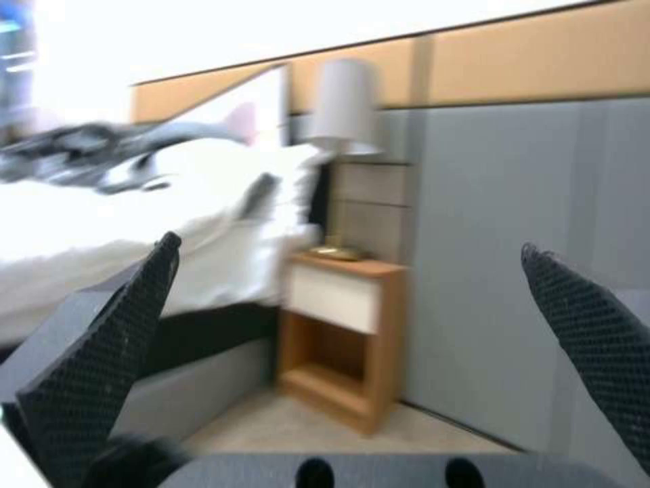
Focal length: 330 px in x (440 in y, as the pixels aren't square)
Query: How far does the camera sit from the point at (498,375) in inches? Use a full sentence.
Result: The point at (498,375) appears at a camera distance of 46 in.
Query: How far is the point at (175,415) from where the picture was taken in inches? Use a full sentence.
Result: The image puts the point at (175,415) at a depth of 38 in.
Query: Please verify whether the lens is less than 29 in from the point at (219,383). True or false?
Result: false
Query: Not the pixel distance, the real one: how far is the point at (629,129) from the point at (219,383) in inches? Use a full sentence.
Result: Going straight from the point at (629,129) to the point at (219,383) covers 56 in.
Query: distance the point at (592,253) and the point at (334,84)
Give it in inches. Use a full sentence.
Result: A string stretched from the point at (592,253) to the point at (334,84) would measure 37 in.
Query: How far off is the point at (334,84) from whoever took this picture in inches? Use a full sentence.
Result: Measured from the camera, the point at (334,84) is 47 in away.
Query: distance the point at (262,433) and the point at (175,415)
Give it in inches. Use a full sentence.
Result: distance from the point at (262,433) to the point at (175,415) is roughly 11 in
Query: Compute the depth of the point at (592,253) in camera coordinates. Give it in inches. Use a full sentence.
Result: The camera depth at the point at (592,253) is 40 in.
